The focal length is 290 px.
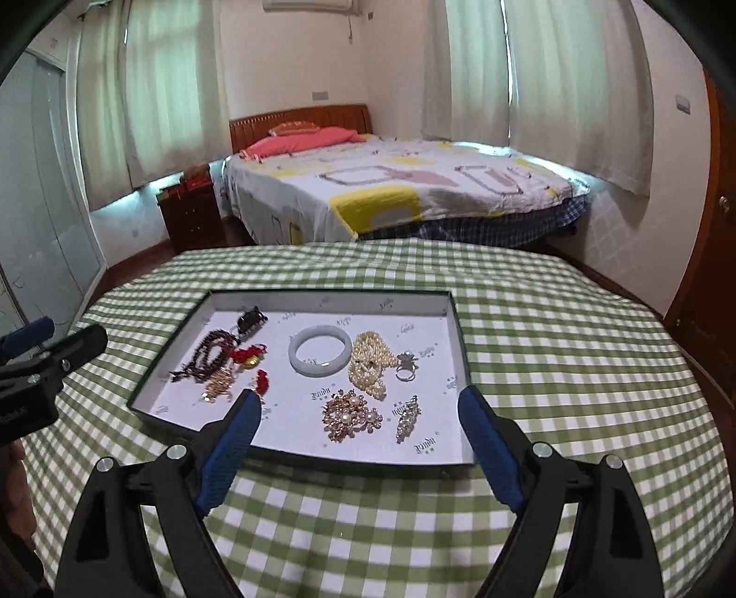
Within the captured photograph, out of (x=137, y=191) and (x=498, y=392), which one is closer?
(x=498, y=392)

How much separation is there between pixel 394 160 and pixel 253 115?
71.80 inches

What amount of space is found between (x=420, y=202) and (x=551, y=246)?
1311 millimetres

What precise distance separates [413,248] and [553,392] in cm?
36.9

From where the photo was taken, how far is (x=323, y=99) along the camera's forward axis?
88.70 inches

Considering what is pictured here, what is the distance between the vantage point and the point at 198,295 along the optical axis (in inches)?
16.80

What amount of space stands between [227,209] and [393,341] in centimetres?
238.3

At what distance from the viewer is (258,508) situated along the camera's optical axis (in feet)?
0.54

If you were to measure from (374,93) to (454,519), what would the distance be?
10.022 ft

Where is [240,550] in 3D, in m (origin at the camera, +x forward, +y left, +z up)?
(0.133, 0.093, -0.184)

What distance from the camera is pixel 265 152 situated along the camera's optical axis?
1796 millimetres

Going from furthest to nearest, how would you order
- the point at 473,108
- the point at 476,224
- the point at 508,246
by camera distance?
the point at 473,108 > the point at 508,246 > the point at 476,224

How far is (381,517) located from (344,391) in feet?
0.41

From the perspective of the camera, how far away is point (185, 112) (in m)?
1.59

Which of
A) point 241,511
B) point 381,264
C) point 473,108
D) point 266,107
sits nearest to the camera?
point 241,511

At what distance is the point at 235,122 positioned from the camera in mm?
1905

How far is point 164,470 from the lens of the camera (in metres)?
0.05

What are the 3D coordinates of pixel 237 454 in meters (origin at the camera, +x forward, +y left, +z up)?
(0.080, 0.045, -0.053)

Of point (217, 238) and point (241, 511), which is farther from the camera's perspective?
point (217, 238)

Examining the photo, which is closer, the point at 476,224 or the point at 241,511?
the point at 241,511

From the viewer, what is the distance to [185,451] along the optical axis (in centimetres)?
6.3

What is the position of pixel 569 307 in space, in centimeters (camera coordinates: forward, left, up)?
(35.1, -30.3, -0.7)

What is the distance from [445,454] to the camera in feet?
0.66
